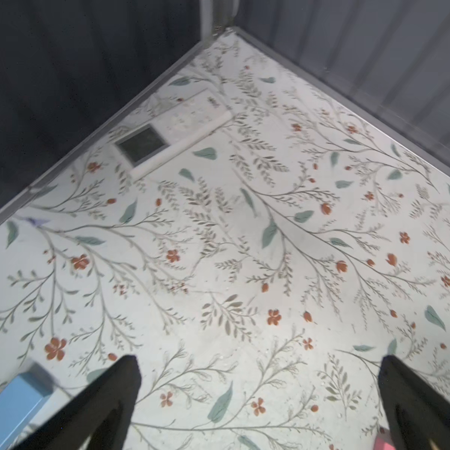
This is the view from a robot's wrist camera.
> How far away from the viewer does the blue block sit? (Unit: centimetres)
The distance from the camera to the blue block is 19.8 centimeters.
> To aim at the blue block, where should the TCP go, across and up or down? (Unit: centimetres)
The horizontal and vertical correction to target the blue block is 19.7 centimeters to the left and 12.7 centimeters down.
